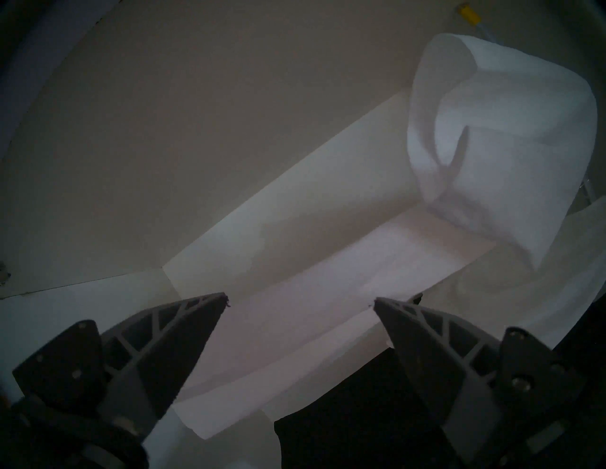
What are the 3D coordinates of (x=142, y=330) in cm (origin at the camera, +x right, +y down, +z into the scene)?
(-5.7, 3.4, 7.4)

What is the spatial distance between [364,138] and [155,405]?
649 millimetres

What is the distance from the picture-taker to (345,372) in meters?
0.596

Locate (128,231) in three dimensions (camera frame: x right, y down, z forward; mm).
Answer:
(-331, -8, 402)

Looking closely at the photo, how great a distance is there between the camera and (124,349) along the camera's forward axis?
2.41 inches

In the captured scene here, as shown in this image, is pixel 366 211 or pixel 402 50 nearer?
pixel 402 50

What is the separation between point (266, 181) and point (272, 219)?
10.4cm

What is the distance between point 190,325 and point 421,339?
86mm

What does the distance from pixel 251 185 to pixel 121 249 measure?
0.321m

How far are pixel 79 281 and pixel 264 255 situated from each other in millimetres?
434

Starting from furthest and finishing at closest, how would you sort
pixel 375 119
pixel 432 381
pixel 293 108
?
pixel 375 119, pixel 293 108, pixel 432 381

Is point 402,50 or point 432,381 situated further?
point 402,50

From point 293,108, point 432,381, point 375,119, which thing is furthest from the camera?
point 375,119

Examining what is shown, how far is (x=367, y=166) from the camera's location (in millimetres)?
590

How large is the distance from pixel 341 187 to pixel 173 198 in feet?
1.304

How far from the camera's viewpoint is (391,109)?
579 millimetres

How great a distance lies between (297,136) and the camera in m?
0.485

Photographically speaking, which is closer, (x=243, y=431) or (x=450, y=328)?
(x=450, y=328)

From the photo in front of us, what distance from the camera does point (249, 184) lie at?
556 mm

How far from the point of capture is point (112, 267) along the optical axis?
469 mm

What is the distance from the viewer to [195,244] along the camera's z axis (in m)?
0.653

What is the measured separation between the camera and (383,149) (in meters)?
0.584

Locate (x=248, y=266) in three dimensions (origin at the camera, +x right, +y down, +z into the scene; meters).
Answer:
(-0.148, 0.085, 0.632)
